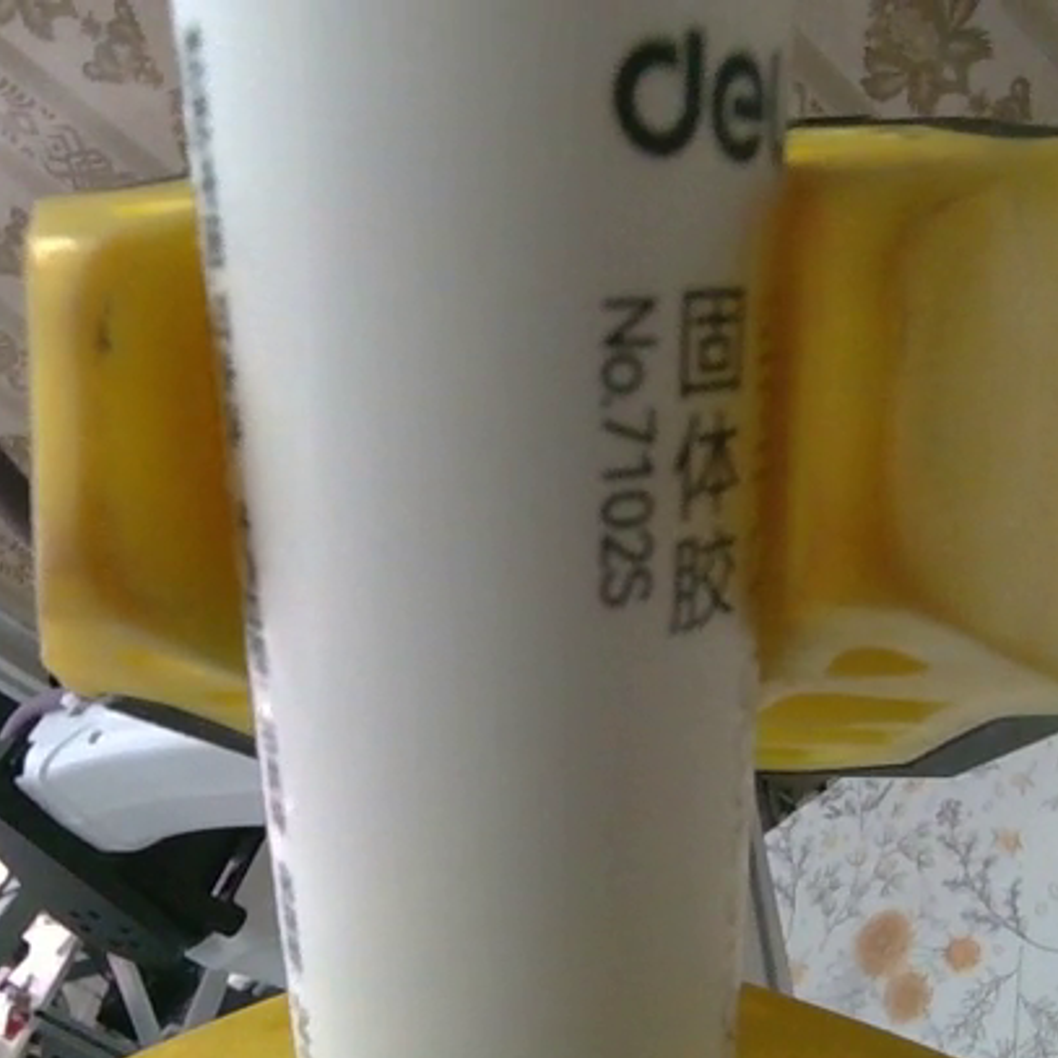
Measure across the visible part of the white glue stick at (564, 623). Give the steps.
True size ≈ 2.1 cm
Opposite edges: (258, 623), (749, 623)
Size in pixels = 749 - 258 = 491 px
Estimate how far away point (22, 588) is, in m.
0.766
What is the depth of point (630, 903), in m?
0.044
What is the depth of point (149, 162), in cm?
60.3
